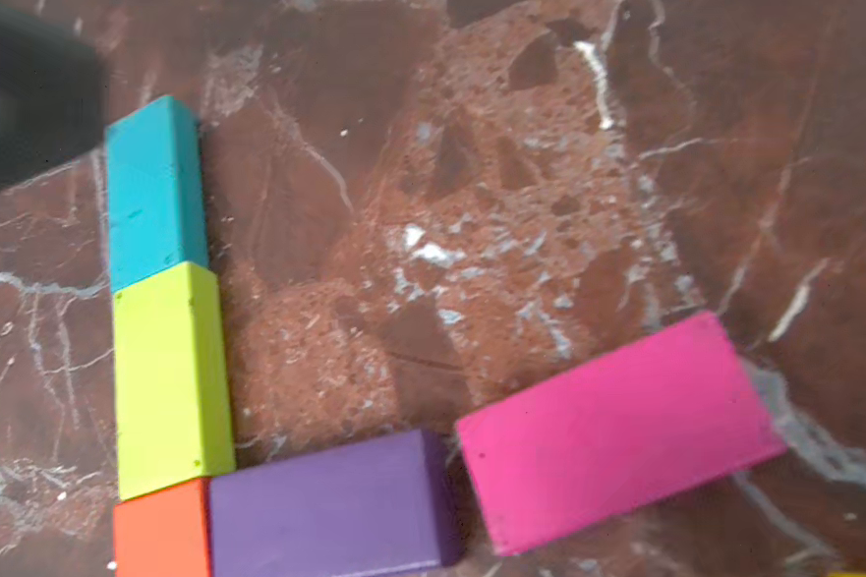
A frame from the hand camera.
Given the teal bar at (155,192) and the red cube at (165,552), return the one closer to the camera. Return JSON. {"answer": "red cube"}
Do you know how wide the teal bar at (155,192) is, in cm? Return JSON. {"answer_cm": 3.3}
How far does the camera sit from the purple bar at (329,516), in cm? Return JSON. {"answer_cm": 15.9}
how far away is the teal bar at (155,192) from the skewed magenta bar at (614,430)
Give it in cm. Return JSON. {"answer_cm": 15.3}
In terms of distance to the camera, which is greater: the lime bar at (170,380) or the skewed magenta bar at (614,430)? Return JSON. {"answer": "lime bar"}
